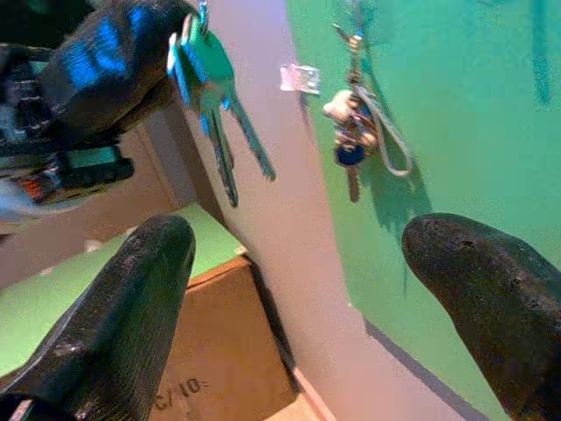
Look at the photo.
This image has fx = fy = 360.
Weighing point (x=323, y=22) against point (x=218, y=78) for camera distance, the nearer is point (x=218, y=78).
The direct distance between point (x=543, y=67) and point (x=353, y=286) works out to 286 mm.
The nearer to the camera, of point (x=223, y=266) and point (x=353, y=286), is point (x=353, y=286).
As far as I can tell, point (x=408, y=34) is 201 mm from the camera.
In this image, the depth of point (x=239, y=265) is roughly 816 mm.
